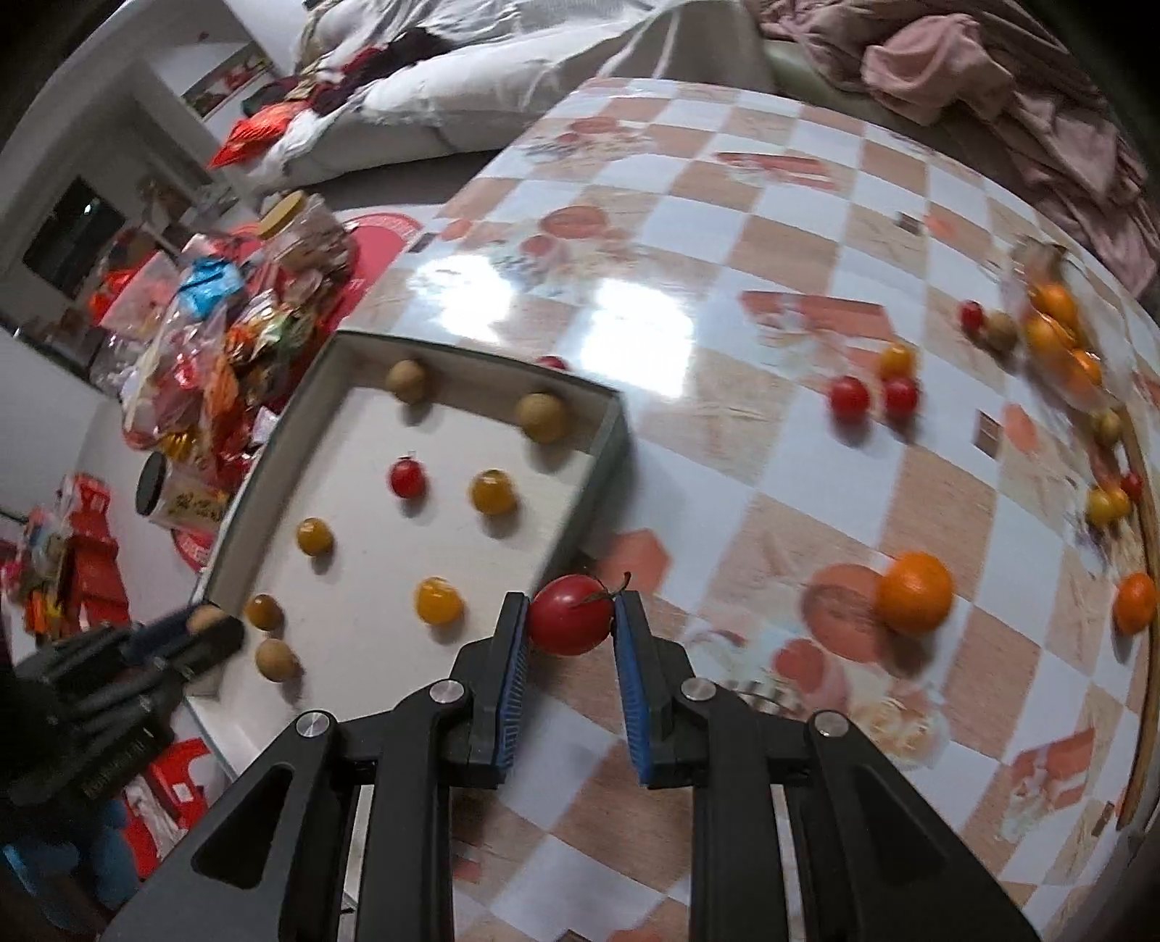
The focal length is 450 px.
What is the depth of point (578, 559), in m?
0.205
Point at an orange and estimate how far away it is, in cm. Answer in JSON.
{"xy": [916, 590], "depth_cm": 13.4}
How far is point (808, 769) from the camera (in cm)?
6.2
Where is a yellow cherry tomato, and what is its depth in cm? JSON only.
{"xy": [436, 600], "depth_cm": 19.2}
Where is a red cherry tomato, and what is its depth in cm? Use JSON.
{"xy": [570, 616], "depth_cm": 11.3}
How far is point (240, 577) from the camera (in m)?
0.242
